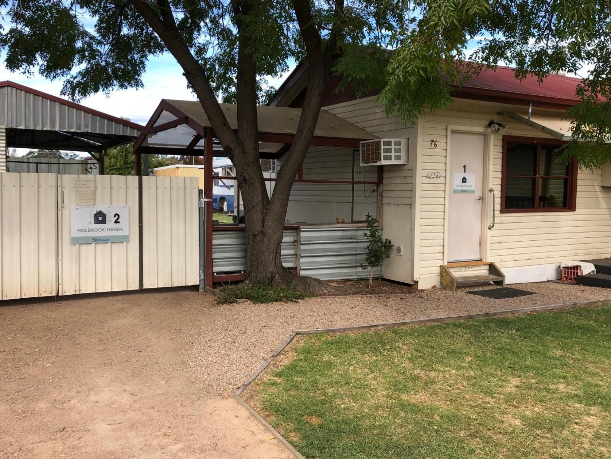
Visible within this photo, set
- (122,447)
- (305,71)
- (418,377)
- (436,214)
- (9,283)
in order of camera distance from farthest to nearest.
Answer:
1. (305,71)
2. (436,214)
3. (9,283)
4. (418,377)
5. (122,447)

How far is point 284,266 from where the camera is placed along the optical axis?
9264mm

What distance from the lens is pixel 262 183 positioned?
28.1 ft

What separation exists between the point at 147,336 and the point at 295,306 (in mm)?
2106

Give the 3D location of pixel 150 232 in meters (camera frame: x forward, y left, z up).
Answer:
(8.36, 2.21, -0.04)

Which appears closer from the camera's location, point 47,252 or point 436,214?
point 47,252

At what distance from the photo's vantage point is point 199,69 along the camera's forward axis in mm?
8389

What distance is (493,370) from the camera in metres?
5.37

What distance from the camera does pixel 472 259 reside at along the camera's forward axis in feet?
33.5

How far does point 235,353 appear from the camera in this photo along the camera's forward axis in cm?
575

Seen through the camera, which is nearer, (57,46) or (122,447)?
(122,447)

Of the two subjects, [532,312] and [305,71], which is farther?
[305,71]

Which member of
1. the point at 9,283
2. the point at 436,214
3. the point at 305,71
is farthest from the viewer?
the point at 305,71

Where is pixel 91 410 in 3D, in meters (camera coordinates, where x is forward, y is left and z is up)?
(4.35, 1.59, -1.34)

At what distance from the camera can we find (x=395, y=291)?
368 inches

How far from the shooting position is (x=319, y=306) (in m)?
7.74

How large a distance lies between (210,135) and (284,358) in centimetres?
419

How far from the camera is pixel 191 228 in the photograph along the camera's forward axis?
28.4 ft

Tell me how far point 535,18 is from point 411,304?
461 cm

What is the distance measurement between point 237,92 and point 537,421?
6093 millimetres

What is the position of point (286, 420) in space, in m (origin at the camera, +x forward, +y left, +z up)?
(4.16, 0.13, -1.35)

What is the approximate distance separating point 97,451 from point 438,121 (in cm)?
745

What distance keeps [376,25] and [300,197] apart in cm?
464
